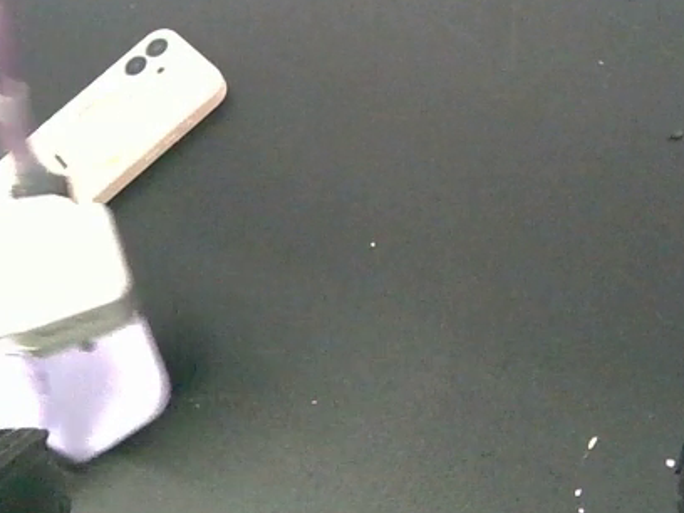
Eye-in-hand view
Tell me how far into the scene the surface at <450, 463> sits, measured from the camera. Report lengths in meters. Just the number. 0.285
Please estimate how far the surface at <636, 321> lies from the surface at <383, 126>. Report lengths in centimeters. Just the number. 16.4
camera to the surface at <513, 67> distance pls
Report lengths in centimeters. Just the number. 35.5
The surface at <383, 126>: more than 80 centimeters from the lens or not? No
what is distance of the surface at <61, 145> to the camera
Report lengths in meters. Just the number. 0.398
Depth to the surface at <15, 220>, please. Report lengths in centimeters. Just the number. 20.9
